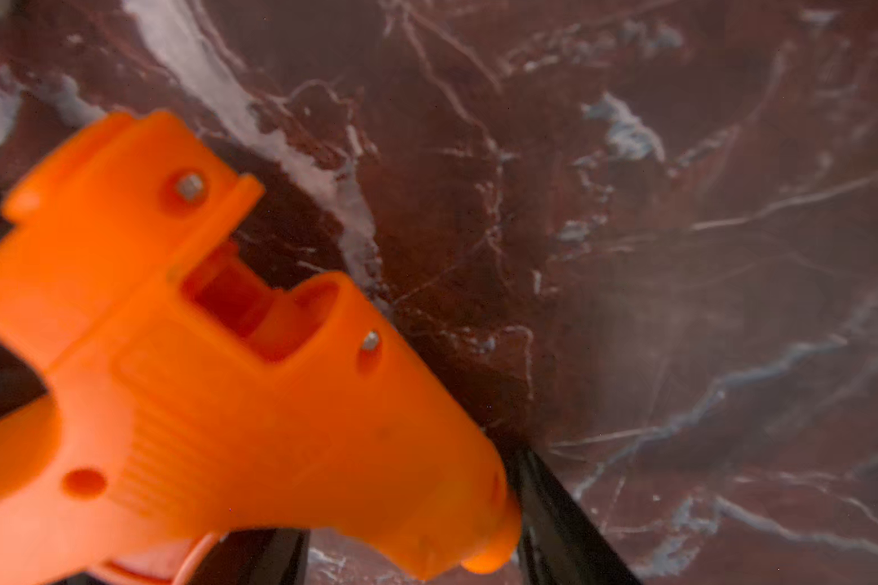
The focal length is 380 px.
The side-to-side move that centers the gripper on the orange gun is 2.4 cm to the left.
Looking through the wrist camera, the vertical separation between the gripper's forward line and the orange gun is 4.7 cm up.
